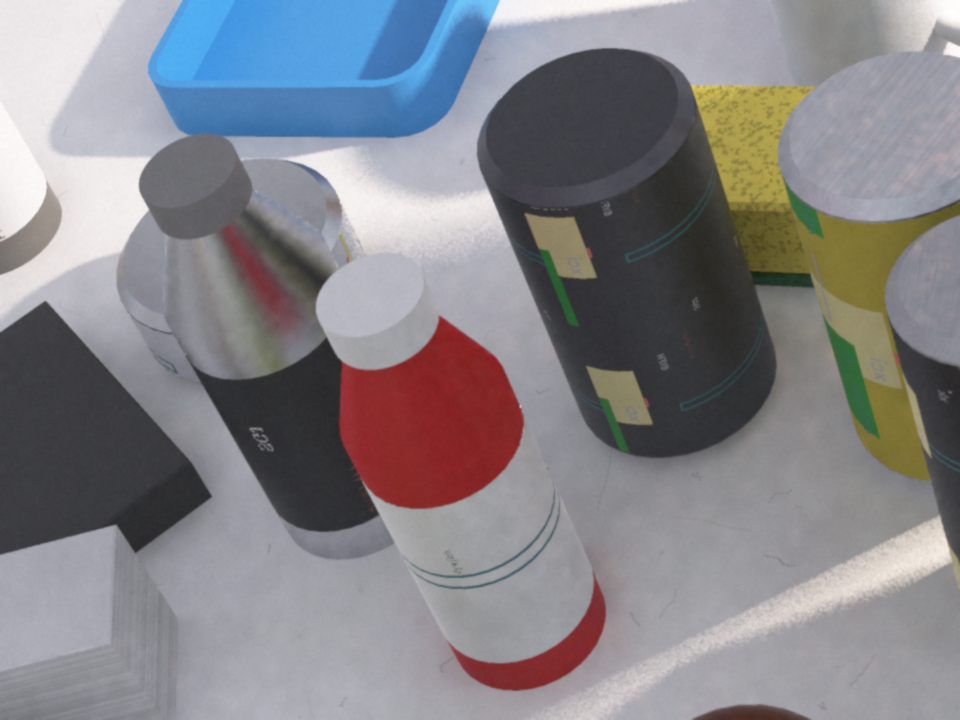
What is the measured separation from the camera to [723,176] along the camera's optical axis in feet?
2.588

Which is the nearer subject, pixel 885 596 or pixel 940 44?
pixel 885 596

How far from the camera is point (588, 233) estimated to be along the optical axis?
2.265ft

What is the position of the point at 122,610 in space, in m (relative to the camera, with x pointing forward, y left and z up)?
(0.734, 0.109, -0.076)

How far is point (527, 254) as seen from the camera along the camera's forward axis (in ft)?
2.337

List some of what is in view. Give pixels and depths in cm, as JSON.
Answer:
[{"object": "bottle", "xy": [260, 338], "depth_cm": 70.5}, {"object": "box", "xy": [80, 445], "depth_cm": 82.3}]

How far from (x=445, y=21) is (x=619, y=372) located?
0.224 m

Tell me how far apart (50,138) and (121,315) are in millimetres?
120

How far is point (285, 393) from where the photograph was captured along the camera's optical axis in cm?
72.2

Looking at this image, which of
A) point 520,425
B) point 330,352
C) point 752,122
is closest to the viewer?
point 520,425

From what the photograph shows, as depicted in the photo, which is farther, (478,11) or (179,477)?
(478,11)

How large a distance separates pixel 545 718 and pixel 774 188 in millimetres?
189

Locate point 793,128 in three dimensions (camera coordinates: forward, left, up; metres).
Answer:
(0.671, -0.087, 0.064)

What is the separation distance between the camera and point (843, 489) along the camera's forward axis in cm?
73.9

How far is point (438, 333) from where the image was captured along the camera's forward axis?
64.3 cm

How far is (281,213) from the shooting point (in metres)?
0.711

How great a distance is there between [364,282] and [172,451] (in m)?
0.190

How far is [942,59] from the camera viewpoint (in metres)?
0.672
